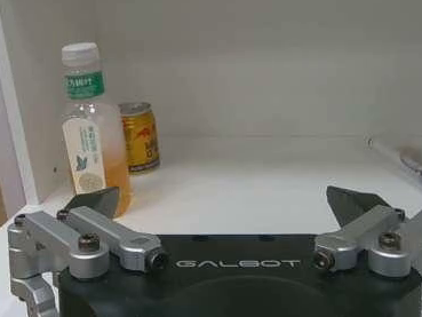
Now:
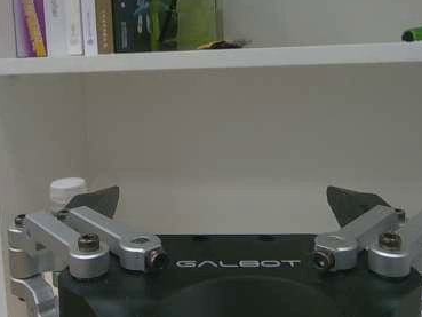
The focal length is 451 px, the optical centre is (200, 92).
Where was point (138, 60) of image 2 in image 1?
out of view
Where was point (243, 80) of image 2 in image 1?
out of view
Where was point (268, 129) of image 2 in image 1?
out of view
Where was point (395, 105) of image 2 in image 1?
out of view
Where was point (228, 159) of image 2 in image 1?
[241, 31]
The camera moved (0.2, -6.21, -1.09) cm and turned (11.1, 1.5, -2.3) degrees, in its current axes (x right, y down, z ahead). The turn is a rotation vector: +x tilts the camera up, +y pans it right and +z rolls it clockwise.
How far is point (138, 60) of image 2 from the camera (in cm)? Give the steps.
Same point in image 1: out of view, so can't triangulate
Estimated depth ~ 47.2 cm
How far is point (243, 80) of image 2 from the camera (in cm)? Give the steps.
Same point in image 1: out of view, so can't triangulate
Estimated depth ~ 69.2 cm
